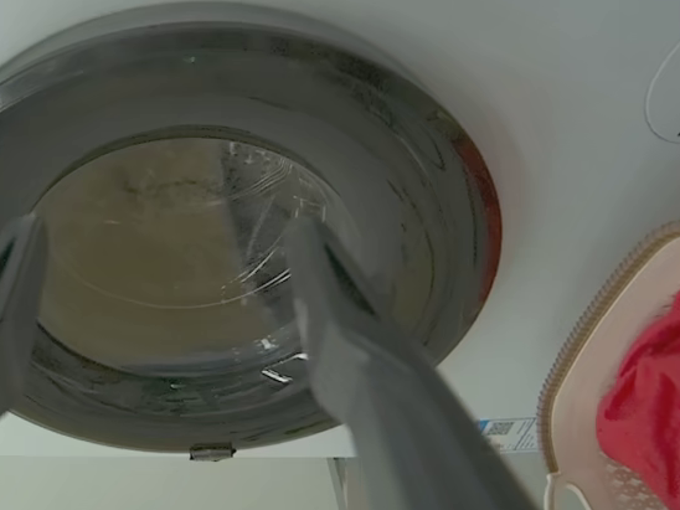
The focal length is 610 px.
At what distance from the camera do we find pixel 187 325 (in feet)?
2.042

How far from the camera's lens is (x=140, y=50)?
0.336 meters

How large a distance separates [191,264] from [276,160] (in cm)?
15.4

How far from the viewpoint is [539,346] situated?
0.703 m

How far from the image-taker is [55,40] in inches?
13.81

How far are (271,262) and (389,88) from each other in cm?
23.3

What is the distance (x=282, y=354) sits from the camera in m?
0.636

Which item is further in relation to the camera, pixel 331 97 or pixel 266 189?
pixel 266 189

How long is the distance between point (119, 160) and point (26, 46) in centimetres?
11.1

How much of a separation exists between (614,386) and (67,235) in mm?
483

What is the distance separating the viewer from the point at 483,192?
18.92 inches

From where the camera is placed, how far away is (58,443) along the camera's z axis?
656 millimetres

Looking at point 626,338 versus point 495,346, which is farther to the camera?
point 495,346

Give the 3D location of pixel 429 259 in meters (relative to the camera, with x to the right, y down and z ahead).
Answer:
(0.067, 0.002, 0.524)

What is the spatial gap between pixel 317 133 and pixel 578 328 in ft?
0.989

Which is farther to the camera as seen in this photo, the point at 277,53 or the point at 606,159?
the point at 606,159

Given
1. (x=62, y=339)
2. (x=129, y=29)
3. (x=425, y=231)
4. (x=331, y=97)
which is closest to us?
(x=129, y=29)

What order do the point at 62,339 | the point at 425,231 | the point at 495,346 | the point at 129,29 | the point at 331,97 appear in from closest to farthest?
the point at 129,29 → the point at 331,97 → the point at 425,231 → the point at 62,339 → the point at 495,346

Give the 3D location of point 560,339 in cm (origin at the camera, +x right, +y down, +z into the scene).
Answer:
(21.0, 8.1, 70.1)

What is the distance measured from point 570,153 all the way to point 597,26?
104mm

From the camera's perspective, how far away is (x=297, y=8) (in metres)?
0.403

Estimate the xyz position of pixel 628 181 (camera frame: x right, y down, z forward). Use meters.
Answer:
(0.229, -0.063, 0.579)

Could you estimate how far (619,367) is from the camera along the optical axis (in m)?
0.616
